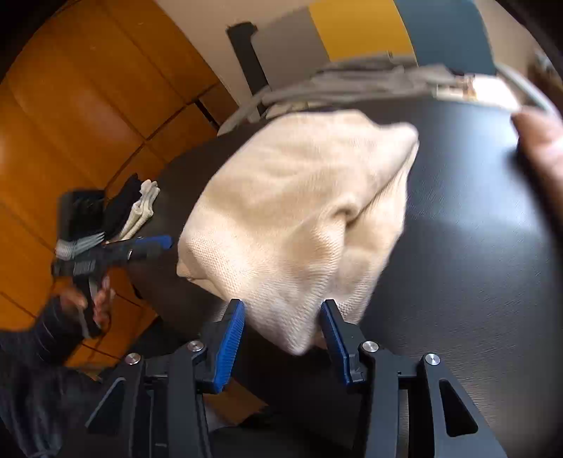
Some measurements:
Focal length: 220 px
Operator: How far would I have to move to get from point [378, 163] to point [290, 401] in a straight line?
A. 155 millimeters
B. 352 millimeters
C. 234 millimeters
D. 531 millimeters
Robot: C.
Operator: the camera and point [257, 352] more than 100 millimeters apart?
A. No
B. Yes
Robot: B.
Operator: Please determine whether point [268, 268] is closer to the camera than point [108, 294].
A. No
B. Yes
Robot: B.
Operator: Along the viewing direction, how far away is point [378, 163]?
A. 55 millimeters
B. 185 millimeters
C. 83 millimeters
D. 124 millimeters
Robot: B.
